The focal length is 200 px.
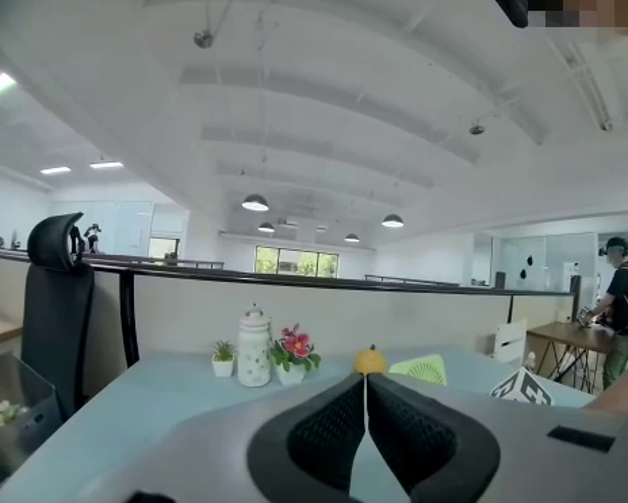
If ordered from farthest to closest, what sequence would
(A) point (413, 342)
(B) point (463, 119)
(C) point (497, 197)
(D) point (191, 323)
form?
1. (C) point (497, 197)
2. (B) point (463, 119)
3. (A) point (413, 342)
4. (D) point (191, 323)

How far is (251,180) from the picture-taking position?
5.323 m

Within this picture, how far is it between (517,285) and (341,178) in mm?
5258

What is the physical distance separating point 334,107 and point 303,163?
5.874ft

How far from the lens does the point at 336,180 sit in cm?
526.1

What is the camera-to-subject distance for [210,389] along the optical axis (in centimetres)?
40.8

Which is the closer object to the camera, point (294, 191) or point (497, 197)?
point (497, 197)

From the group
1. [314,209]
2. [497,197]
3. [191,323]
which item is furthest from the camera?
[314,209]

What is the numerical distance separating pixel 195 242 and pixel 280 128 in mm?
3335

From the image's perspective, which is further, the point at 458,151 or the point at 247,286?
the point at 458,151

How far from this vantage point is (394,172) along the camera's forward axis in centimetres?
448.8

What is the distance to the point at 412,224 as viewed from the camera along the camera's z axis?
18.035 ft

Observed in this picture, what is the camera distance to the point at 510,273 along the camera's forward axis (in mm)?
3626

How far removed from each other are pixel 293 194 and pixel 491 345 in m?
5.948

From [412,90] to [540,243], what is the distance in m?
4.379

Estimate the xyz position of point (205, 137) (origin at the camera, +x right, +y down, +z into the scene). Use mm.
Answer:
(-2198, -2225, 3742)

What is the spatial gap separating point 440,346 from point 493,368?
0.820 ft

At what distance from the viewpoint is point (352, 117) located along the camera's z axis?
3.154m

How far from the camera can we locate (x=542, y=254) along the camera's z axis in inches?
112.97

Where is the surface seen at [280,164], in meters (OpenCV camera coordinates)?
(-0.815, -2.021, 4.753)

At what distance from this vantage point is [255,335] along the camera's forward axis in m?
0.450

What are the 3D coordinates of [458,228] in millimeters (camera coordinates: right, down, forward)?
(3194, -599, 3866)
